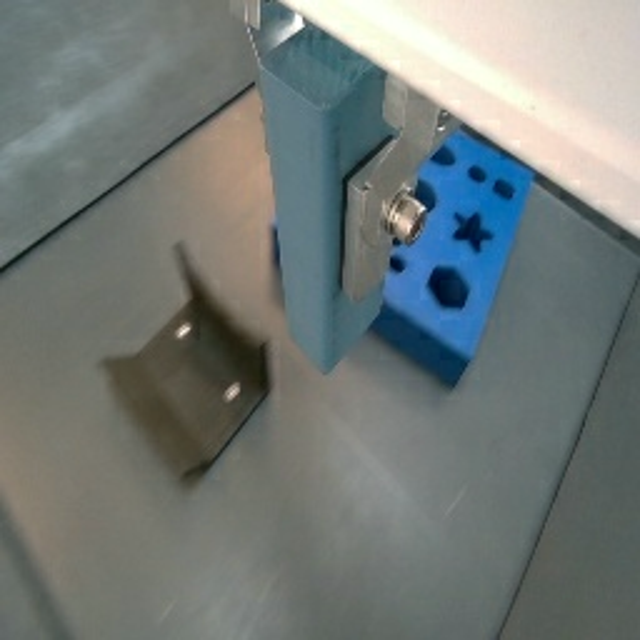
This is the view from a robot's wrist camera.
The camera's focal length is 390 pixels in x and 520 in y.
Q1. Order the spot at (523, 273) and the spot at (533, 538) by distance to the camera: which is closest?
A1. the spot at (533, 538)

Q2. Order the spot at (286, 458) and the spot at (181, 306) by distance to the camera: which is closest?
A2. the spot at (286, 458)

Q3. Order the spot at (408, 151) and the spot at (388, 576) by distance to the camera: which is closest?
A3. the spot at (408, 151)

Q4. What's the z-distance of the spot at (408, 453) from the camera?
A4. 37.3 cm

Q5. How far does the spot at (408, 151) sit from the spot at (388, 576)?
A5. 30.2 cm

Q6. Between the spot at (181, 306) and the spot at (523, 273), what's the distance?
A6. 40.3 cm

Q7. Now find how far the spot at (286, 458) is from the spot at (533, 538).
A7. 22.9 cm

